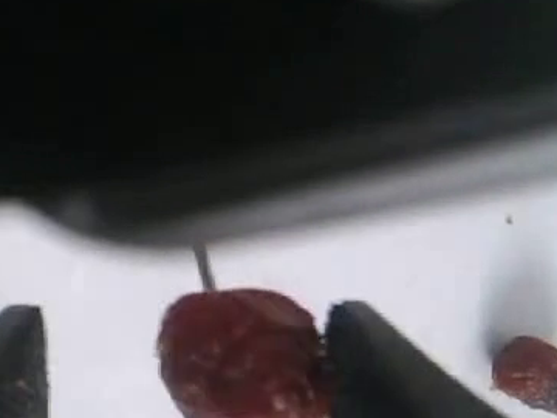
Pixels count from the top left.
1. If you covered the half of the photo that doesn't show the loose date at <540, 372>, which half would stay visible, right or left?
A) left
B) right
B
2. If a sideways scanning beam hits the loose date at <540, 372> after the threaded date at <243, 366>, is it travelling toward the left or right?
A) right
B) left
A
3. Using a depth slice that isolates whichever of the loose date at <540, 372> and the threaded date at <243, 366> is nearer, would the slice contain the threaded date at <243, 366>?
A) yes
B) no
A
